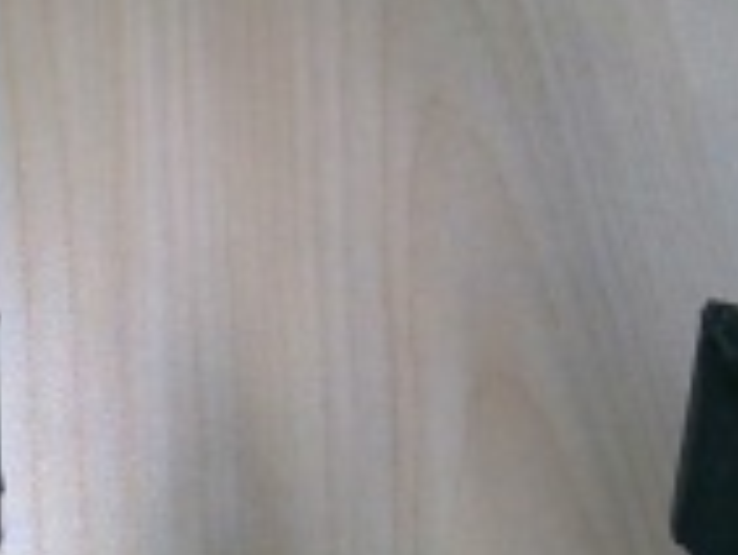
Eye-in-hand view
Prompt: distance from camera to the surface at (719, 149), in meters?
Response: 0.173 m.

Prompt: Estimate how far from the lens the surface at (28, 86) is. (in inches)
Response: 6.5 in.

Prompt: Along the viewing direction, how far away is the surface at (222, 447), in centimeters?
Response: 14.9 cm.

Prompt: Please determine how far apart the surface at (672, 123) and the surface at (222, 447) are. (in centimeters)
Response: 8.2 cm.

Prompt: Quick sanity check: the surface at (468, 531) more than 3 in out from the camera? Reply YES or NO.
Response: YES.

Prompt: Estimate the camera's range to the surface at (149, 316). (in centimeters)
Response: 15.5 cm.

